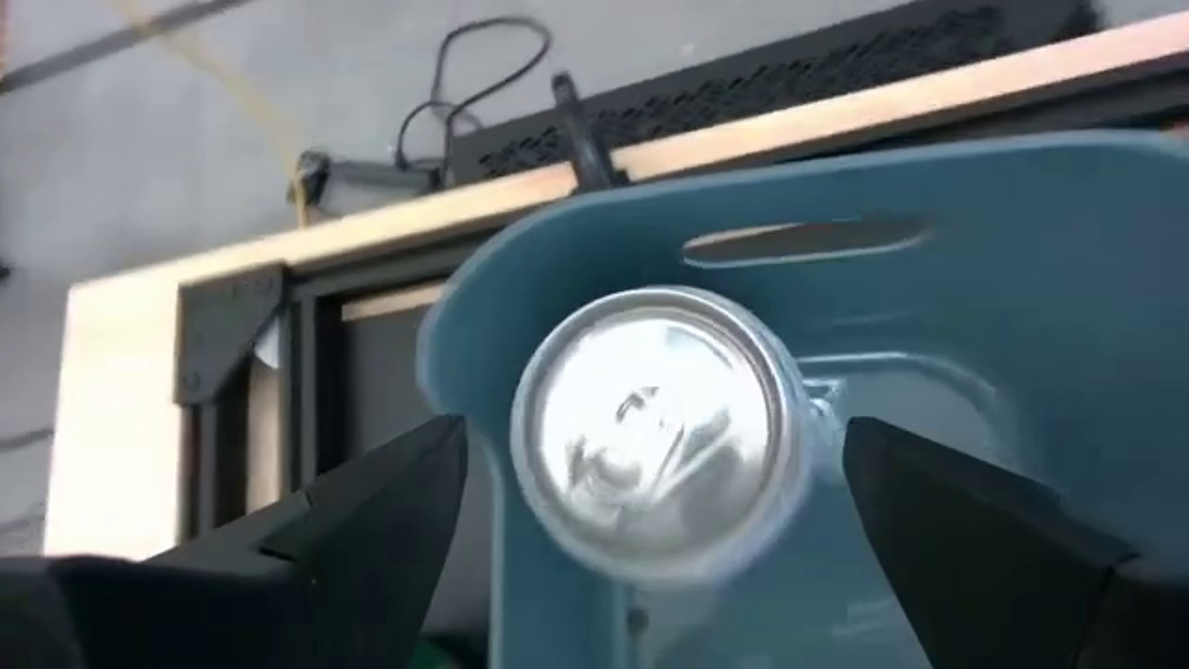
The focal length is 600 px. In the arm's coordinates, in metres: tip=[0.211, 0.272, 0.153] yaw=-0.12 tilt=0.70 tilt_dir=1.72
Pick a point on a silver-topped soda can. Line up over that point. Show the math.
Silver-topped soda can: pixel (634, 378)
Spot straight below the gripper: (662, 451)
Error right in the picture ≈ -0.006 m
Error up in the picture ≈ 0.016 m
Picture right, in the arm's axes = (cos(yaw), sin(yaw)) = (cos(-0.12), sin(-0.12)) = (0.993, -0.120)
Picture up, in the arm's axes = (-sin(yaw), cos(yaw)) = (0.120, 0.993)
Move = error right × picture right + error up × picture up = -0.006 × (0.993, -0.120) + 0.016 × (0.120, 0.993) = (-0.004, 0.017) m
Target = tip + move = (0.211, 0.272) + (-0.004, 0.017) = (0.207, 0.289) m
Length of the move = √((-0.004)² + 0.017²) = 0.017 m
Lined up already (within 0.02 m)? 0.017 < 0.02, so yes
